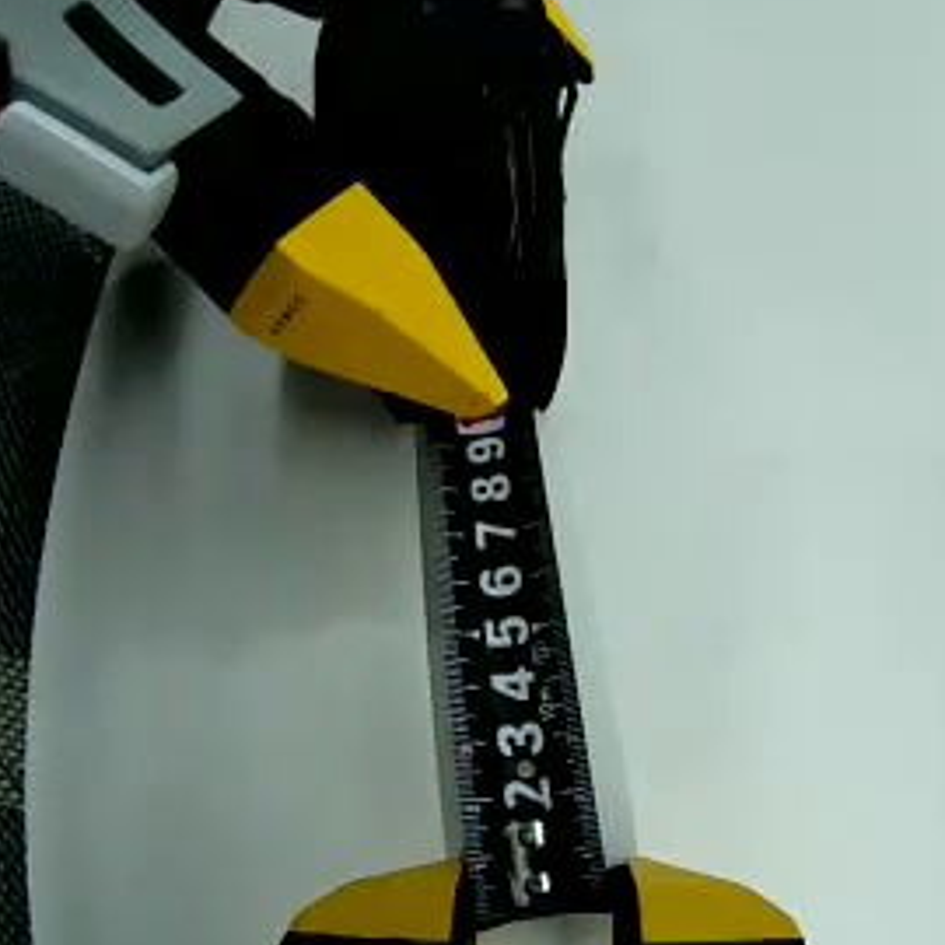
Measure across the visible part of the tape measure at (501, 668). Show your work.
Actual size: about 2.3 cm
Edge pixels: (435, 679), (567, 658)
Size in the image = sqrt((567 - 435)^2 + (679 - 658)^2) = 134 px
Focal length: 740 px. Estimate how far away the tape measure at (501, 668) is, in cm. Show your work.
Distance from the camera = focal length * actual size / size in the image = 740 * 2.3 / 134 = 12.7 cm
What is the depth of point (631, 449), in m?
0.157
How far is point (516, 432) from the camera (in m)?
0.153
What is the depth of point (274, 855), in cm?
12.6
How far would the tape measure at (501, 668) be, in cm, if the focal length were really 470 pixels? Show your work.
Distance from the camera = focal length * actual size / size in the image = 470 * 2.3 / 134 = 8.1 cm
